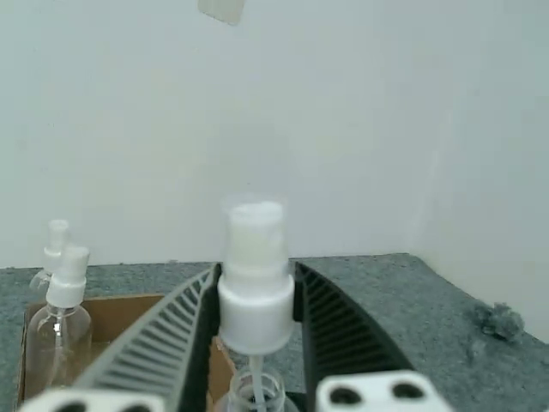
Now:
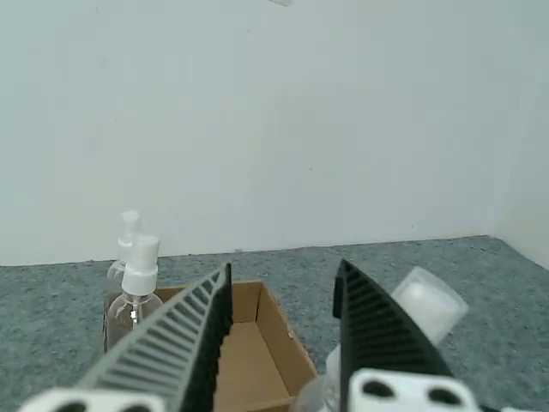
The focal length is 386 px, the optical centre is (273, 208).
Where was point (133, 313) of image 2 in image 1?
[57, 326]
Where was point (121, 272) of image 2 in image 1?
[46, 282]
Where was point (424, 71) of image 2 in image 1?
[356, 101]
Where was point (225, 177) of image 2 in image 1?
[162, 187]
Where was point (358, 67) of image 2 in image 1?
[297, 92]
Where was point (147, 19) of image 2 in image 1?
[89, 26]
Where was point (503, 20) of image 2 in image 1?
[427, 61]
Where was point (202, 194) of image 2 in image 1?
[138, 203]
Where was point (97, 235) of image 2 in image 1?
[20, 241]
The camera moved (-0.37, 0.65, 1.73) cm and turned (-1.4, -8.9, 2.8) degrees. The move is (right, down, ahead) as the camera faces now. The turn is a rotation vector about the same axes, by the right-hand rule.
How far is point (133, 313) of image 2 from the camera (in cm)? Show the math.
Match in image 1: (57, 326)
Lens distortion: small
With the camera's turn undone = (57, 326) rotated by (1.4, 8.9, -2.8) degrees = (136, 316)
Parallax in x = 136 - 133 = 3 px, too small to triangulate
Estimated depth ≈ 28.2 cm
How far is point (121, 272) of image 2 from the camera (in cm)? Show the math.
Match in image 1: (46, 282)
Lens distortion: small
With the camera's turn undone = (46, 282) rotated by (1.4, 8.9, -2.8) degrees = (125, 276)
Parallax in x = 125 - 121 = 4 px, too small to triangulate
Estimated depth ≈ 34.0 cm
